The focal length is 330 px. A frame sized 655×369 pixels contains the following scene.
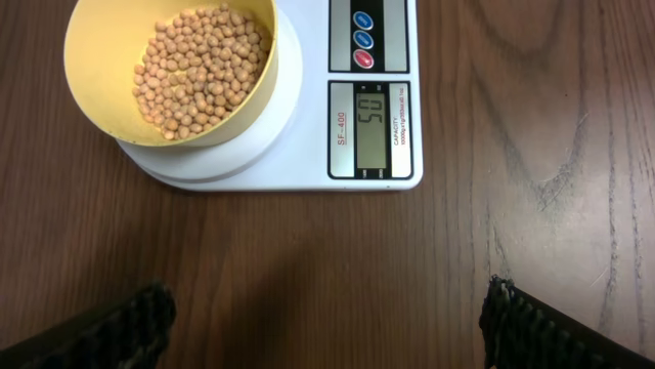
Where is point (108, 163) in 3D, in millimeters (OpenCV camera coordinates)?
(-172, -17, 256)

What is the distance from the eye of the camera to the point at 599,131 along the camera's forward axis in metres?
0.22

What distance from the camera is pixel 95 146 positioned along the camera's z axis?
0.855 feet

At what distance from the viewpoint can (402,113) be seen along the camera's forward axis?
219mm

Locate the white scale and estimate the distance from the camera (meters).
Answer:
[306, 154], 0.215 meters

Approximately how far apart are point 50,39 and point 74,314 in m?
0.23

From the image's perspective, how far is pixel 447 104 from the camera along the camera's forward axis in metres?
0.23

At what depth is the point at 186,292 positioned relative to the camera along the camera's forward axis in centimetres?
22.5

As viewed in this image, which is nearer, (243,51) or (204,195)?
(243,51)

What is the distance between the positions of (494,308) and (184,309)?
201mm

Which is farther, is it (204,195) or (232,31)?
(204,195)

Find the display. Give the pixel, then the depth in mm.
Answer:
(374,113), 219 mm

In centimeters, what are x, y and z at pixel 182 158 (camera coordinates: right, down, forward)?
(-9.4, -1.7, 21.0)

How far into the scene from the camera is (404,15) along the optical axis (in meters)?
0.24

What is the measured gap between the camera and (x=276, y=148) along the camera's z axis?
0.22 meters

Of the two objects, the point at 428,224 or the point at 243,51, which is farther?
the point at 428,224

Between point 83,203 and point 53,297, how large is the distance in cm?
7.1

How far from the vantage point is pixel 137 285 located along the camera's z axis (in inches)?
9.14

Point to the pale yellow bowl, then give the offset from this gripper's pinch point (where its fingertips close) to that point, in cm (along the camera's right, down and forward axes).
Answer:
[97,46], offset (-13.3, -11.4, 9.5)
